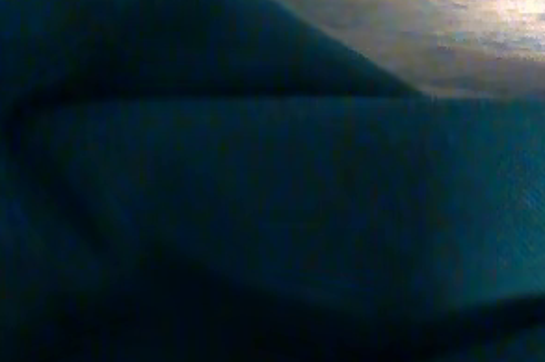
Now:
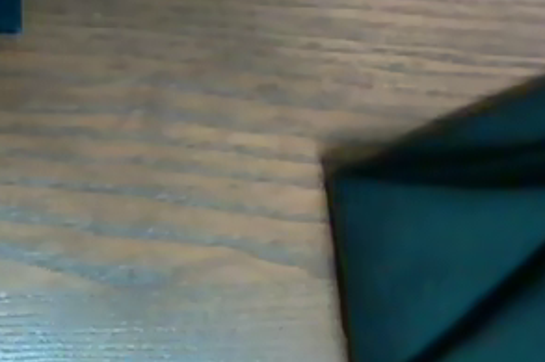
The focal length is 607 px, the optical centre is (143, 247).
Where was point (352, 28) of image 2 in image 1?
out of view
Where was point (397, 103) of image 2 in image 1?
out of view
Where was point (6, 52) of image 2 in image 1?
out of view
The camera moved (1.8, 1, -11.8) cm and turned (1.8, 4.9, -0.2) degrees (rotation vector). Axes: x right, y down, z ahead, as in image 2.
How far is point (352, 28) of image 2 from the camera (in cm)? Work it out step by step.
Same point in image 1: out of view, so can't triangulate
Depth by eye ≈ 24.8 cm
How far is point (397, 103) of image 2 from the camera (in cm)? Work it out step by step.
Same point in image 1: out of view, so can't triangulate
Depth by eye ≈ 25.2 cm
